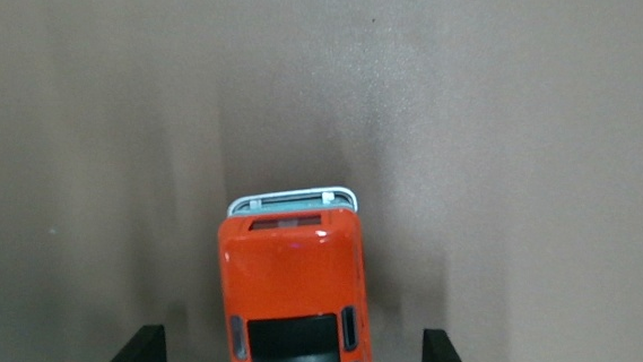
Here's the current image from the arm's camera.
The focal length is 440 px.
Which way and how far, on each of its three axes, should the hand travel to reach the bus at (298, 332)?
Right 0 centimeters, up 2 centimeters, back 3 centimeters.
